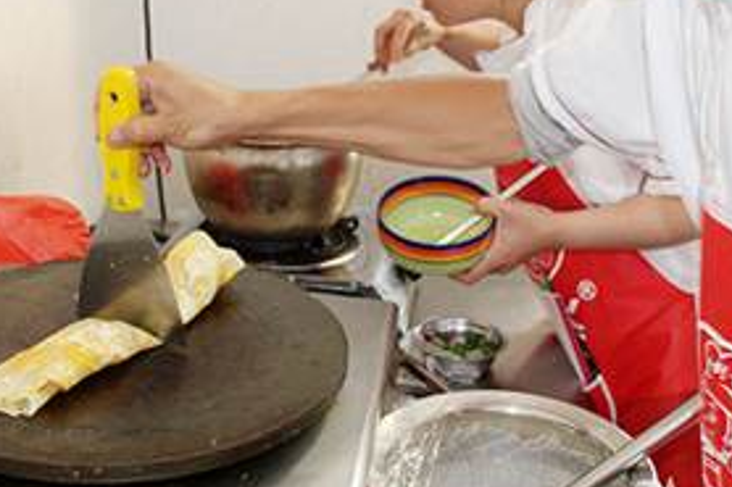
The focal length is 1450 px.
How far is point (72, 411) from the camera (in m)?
1.10
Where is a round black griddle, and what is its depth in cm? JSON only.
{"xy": [125, 404], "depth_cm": 111.3}
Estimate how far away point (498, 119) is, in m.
1.47
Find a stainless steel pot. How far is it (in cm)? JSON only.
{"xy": [514, 472], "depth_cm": 148.9}
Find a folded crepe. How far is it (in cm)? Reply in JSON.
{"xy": [96, 338], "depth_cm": 115.1}
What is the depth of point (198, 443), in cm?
105.8
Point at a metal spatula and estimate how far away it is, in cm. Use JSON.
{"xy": [125, 230], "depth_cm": 125.9}
